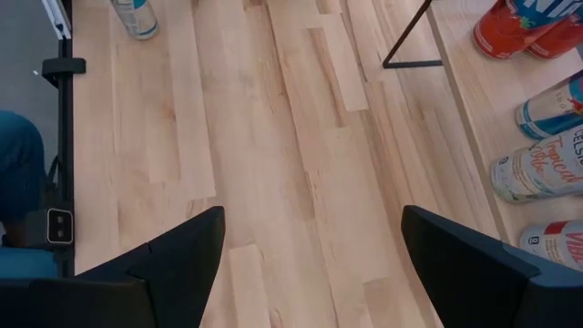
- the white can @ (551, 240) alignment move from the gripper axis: Right by 0.236 m, then down by 0.106 m.
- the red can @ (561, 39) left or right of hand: Right.
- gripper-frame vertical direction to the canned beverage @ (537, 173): Down.
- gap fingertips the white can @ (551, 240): 0.293 m.
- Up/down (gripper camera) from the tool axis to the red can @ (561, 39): Up.
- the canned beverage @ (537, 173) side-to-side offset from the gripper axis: Right by 0.222 m.
